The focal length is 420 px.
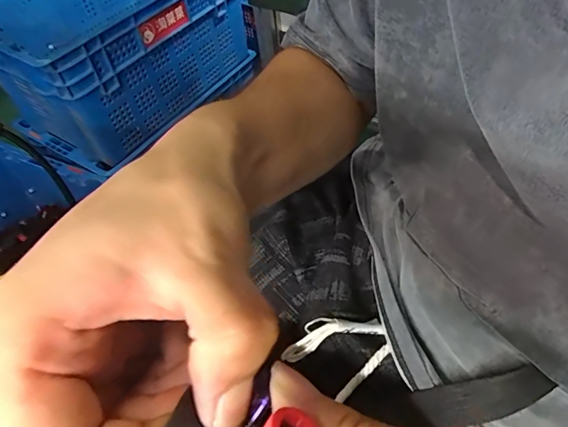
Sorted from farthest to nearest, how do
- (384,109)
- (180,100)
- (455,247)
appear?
1. (180,100)
2. (384,109)
3. (455,247)

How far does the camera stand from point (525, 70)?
201 mm

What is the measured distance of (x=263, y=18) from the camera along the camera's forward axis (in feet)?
2.790

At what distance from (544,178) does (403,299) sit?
0.489 feet

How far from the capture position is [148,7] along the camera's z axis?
848mm

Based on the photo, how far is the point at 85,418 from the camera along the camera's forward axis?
0.123 metres

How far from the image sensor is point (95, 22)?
1.180 m

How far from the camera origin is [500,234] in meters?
0.269

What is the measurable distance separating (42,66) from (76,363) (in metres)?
0.794

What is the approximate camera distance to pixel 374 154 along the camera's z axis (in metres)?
0.447

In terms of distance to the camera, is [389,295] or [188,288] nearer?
[188,288]

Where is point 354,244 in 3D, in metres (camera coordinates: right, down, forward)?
(0.065, 0.027, 0.382)

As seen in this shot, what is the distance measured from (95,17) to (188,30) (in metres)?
0.362

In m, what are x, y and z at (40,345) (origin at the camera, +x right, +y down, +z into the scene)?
(-0.064, 0.034, 0.119)

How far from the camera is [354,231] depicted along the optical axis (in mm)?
384

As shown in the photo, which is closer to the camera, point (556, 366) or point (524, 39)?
point (524, 39)

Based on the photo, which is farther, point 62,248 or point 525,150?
point 525,150

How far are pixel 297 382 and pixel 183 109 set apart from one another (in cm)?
105.4

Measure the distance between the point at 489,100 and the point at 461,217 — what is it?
0.089 metres

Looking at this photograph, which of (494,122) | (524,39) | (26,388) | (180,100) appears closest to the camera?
(26,388)

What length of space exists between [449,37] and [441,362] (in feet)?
0.733

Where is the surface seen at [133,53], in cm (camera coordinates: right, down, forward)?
(-31.9, -34.0, 89.4)

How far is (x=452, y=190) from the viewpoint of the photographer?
0.289 metres
